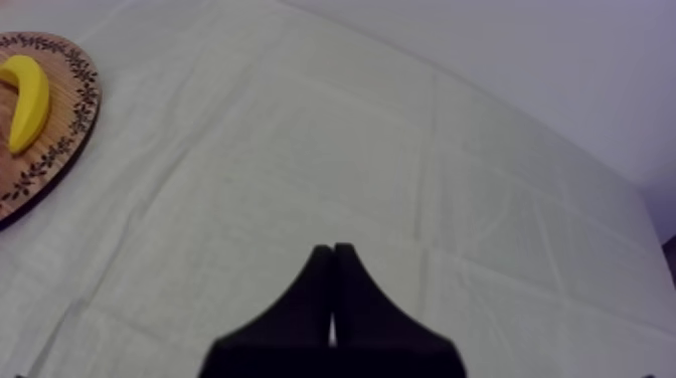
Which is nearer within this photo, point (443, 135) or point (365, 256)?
point (365, 256)

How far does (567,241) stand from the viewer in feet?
1.393

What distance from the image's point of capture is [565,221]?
450 mm

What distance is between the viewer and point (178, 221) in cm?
29.8

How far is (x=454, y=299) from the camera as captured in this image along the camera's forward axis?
1.046 feet

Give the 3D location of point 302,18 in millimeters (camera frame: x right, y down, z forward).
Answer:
(-75, -274, 578)

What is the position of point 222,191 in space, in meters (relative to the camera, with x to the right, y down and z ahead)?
(-0.111, 0.001, 0.332)

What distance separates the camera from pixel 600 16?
1.549ft

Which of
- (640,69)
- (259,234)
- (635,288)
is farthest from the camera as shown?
(640,69)

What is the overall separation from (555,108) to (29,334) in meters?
0.728

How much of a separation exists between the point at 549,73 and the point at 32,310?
705 millimetres

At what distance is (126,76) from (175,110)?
9.8 cm

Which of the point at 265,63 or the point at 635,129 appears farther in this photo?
the point at 635,129

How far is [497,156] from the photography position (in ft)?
1.616

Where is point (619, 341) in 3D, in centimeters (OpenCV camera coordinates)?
(30.0, 16.8, 33.6)

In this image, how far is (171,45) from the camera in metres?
0.458

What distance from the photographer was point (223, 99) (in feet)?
1.357

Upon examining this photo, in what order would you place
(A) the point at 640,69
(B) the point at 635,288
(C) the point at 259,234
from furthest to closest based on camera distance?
1. (A) the point at 640,69
2. (B) the point at 635,288
3. (C) the point at 259,234

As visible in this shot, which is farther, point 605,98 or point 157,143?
point 605,98

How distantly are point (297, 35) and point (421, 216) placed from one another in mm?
335

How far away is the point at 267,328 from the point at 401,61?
1.849 ft

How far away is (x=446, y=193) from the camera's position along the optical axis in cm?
41.1

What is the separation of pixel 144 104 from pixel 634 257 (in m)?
0.675
